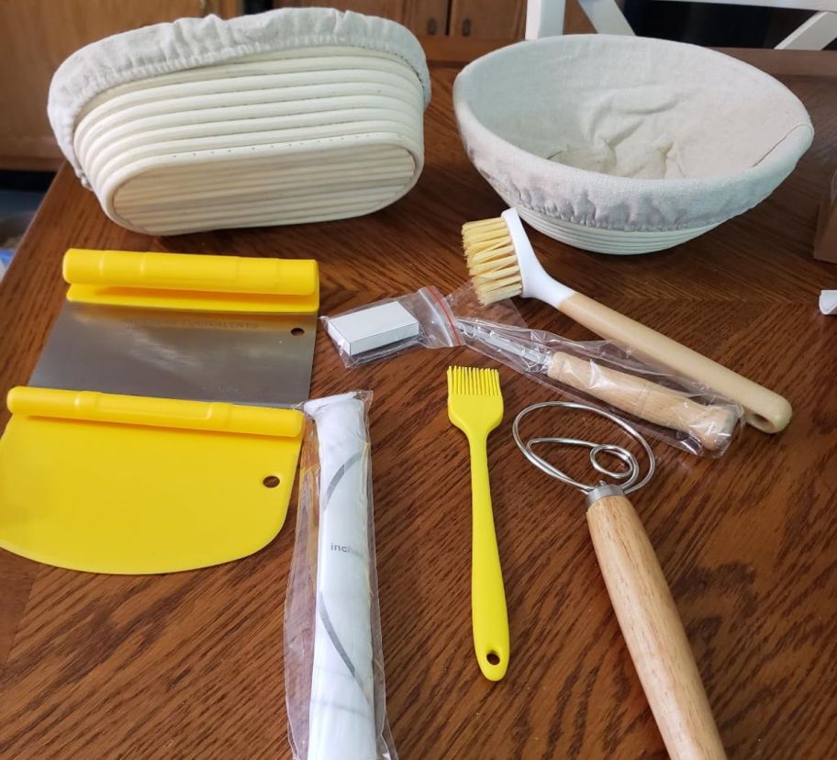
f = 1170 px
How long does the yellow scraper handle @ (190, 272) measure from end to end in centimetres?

15.2

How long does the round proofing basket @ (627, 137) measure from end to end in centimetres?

23.3

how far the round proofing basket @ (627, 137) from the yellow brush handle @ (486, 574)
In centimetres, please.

38.6

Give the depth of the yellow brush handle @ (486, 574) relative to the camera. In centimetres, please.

57.3

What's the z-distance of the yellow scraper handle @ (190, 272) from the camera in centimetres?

69.9

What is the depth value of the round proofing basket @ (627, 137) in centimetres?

82.8

